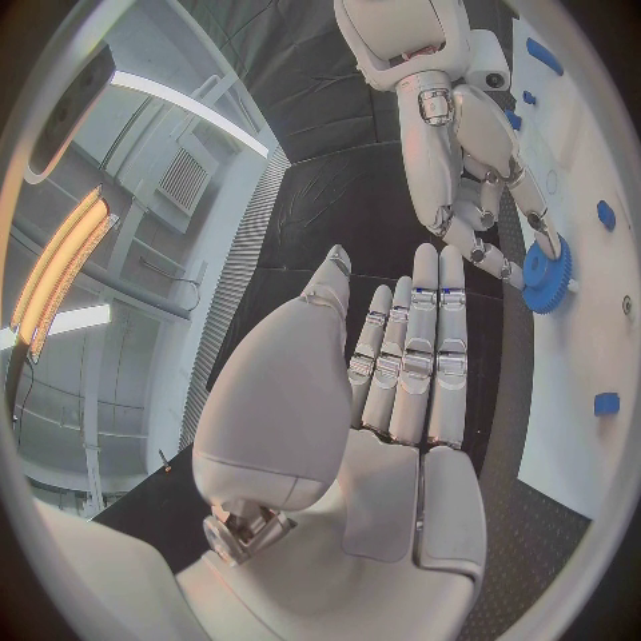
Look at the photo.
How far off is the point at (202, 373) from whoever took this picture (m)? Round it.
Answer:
Its depth is about 1.21 m.
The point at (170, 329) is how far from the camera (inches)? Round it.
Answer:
The depth is 62 in.
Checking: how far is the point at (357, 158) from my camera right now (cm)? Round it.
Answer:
Roughly 96 cm from the viewpoint.
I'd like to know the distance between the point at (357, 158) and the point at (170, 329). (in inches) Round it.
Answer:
It's about 85 in.
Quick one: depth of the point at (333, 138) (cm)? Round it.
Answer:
Depth: 99 cm.
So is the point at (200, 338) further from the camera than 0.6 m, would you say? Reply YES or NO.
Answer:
YES
